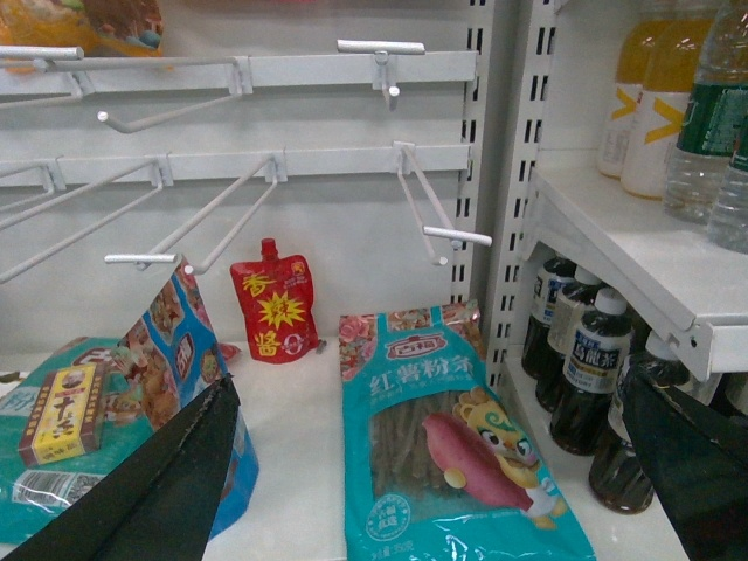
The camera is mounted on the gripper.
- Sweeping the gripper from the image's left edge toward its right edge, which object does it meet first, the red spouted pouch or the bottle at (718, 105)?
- The red spouted pouch.
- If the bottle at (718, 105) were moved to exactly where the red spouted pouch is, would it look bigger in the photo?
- No.
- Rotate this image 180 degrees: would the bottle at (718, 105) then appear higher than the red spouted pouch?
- No.
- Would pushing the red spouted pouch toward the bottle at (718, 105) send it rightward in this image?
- Yes.
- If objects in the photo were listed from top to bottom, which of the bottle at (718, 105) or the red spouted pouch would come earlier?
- The bottle.
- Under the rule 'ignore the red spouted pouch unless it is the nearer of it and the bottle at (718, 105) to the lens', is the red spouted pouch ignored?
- Yes.
